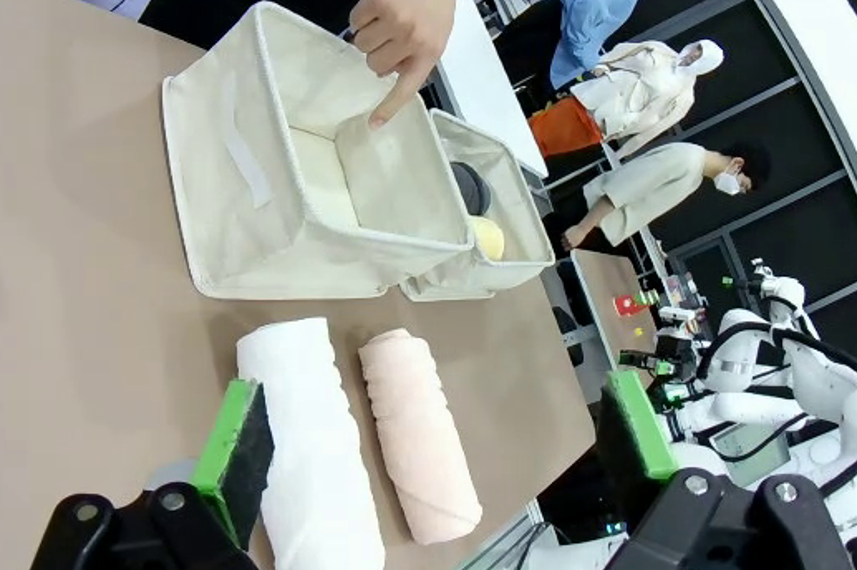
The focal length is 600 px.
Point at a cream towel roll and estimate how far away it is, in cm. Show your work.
Pixel: (425, 463)
Opposite edges: (381, 447), (454, 425)
Span in the image = √((454 − 381)² + (447 − 425)²) = 76 px
True span ≈ 7.4 cm
Distance from the camera = focal length × true span ÷ span in the image = 600 × 7.4 ÷ 76 = 58.4 cm
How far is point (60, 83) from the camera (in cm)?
41.3
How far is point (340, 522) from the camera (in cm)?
38.9
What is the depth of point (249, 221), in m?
0.451
